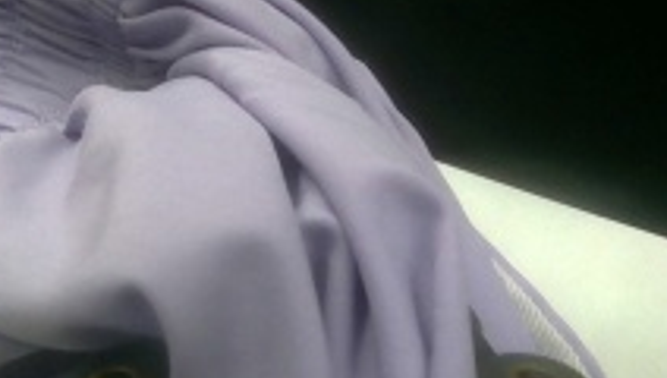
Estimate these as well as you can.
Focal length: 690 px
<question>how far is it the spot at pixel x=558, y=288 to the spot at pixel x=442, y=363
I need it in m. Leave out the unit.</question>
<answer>0.409</answer>
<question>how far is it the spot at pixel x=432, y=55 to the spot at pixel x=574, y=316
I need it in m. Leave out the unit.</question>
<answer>0.822</answer>
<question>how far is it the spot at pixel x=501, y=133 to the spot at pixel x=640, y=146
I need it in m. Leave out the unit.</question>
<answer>0.207</answer>
